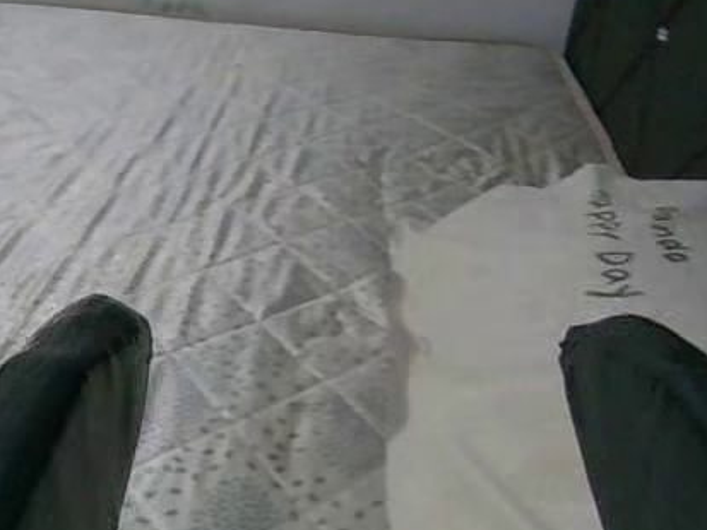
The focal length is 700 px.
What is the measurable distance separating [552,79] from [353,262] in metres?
0.648

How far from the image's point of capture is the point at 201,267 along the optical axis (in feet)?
2.346

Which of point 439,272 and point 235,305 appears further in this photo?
point 235,305

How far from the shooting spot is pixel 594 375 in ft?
0.323

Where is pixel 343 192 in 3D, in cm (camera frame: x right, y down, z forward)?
(-1.5, -8.9, 86.9)

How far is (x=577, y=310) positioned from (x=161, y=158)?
612 mm

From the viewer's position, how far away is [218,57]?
119.8 cm

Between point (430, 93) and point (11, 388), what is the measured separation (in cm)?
111.9

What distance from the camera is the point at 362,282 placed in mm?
724

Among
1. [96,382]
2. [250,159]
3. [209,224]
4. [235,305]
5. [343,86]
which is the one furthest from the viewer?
[343,86]

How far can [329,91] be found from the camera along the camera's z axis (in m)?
1.117

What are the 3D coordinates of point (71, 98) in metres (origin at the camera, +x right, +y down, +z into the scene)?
(-0.423, -0.249, 1.023)

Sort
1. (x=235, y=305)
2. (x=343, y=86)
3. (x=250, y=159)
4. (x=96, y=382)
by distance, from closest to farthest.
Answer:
(x=96, y=382)
(x=235, y=305)
(x=250, y=159)
(x=343, y=86)

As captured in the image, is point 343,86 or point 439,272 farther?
point 343,86

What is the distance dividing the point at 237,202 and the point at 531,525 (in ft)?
1.855

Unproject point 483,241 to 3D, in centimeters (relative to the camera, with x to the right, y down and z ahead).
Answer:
(10.6, -1.8, 58.6)

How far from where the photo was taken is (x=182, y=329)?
0.634 m

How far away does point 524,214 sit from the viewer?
1.976 ft

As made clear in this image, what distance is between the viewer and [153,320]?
0.640 metres

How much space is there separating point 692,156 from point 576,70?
0.499 m

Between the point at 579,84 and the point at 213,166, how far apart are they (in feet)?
2.169

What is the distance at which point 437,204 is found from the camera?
34.18 inches

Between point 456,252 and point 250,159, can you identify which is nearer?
point 456,252
